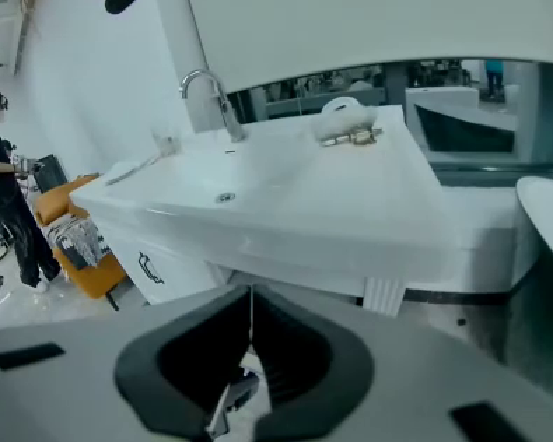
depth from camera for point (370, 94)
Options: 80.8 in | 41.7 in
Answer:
41.7 in
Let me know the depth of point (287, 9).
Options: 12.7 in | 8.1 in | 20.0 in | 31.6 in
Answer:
20.0 in
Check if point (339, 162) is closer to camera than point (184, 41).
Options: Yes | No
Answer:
Yes
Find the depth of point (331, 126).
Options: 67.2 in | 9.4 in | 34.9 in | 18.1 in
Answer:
18.1 in
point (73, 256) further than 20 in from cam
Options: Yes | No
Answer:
Yes
